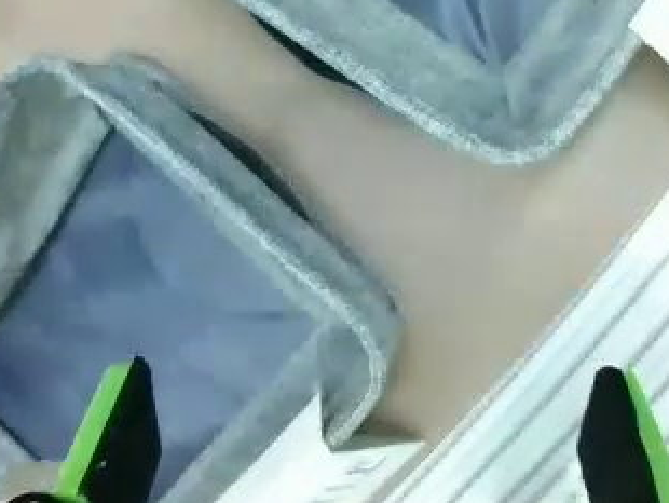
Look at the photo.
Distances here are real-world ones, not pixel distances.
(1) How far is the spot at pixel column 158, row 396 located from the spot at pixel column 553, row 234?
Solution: 24.3 cm
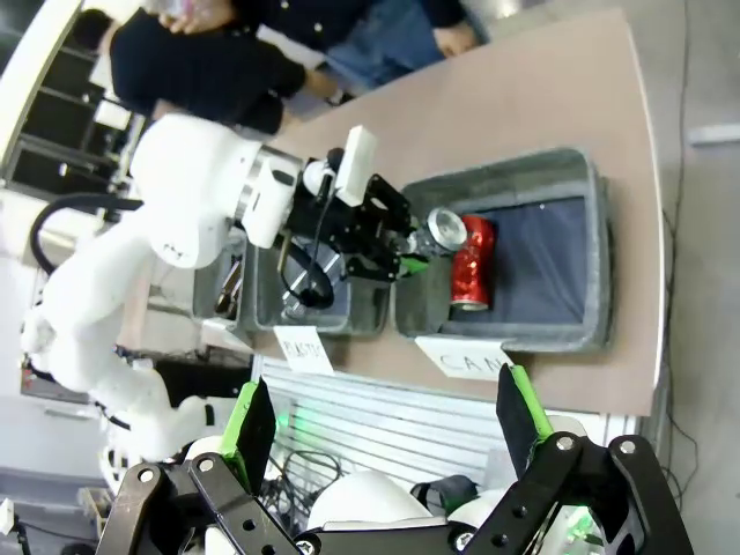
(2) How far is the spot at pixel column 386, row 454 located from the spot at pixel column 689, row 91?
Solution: 156.0 cm
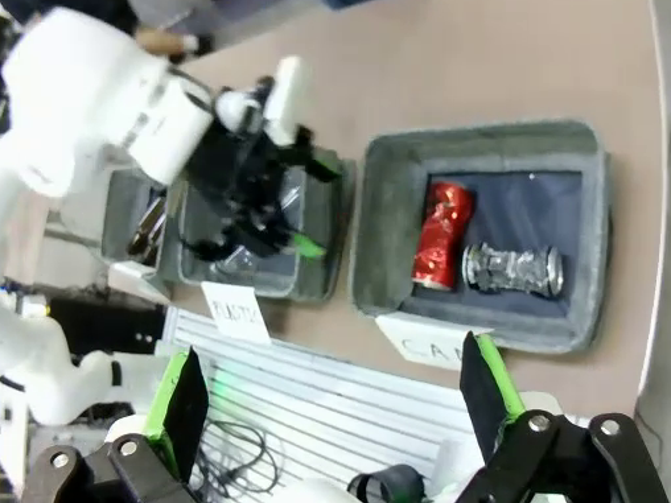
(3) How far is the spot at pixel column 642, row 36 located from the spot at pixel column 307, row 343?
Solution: 63.2 cm
